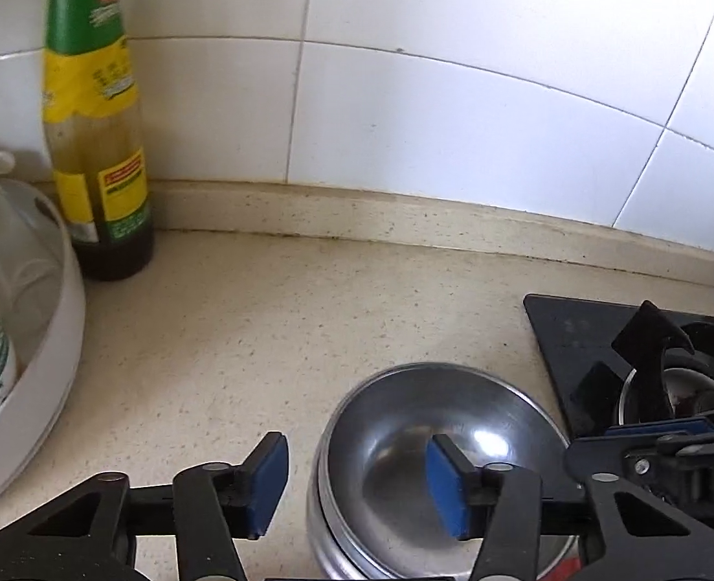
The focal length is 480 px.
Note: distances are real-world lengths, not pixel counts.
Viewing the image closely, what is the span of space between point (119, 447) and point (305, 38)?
0.967 feet

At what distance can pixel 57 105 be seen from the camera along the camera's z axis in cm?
23.7

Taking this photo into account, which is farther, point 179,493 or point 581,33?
point 581,33

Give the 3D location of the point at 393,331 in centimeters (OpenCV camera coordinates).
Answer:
(2.7, 3.0, 35.6)

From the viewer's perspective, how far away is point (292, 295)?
0.365 metres

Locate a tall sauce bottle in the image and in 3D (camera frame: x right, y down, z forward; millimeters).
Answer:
[100, 109], at (-153, -112, 250)

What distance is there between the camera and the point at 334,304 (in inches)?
14.41

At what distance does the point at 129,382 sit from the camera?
286 millimetres

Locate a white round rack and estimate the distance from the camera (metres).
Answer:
(39,388), 0.225 metres

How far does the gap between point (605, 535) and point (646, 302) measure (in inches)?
12.47

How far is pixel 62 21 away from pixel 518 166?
36.3 centimetres

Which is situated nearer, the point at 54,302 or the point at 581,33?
the point at 54,302

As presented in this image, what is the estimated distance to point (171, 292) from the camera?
0.347m

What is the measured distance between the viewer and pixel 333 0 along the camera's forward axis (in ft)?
0.955

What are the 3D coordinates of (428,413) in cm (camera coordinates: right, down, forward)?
(3.3, 5.7, 22.1)

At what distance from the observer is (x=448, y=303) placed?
0.387 metres

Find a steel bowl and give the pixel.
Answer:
(386,469)

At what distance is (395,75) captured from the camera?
336 mm

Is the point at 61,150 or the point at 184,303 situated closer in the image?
the point at 61,150

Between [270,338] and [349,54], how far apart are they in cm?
21.0
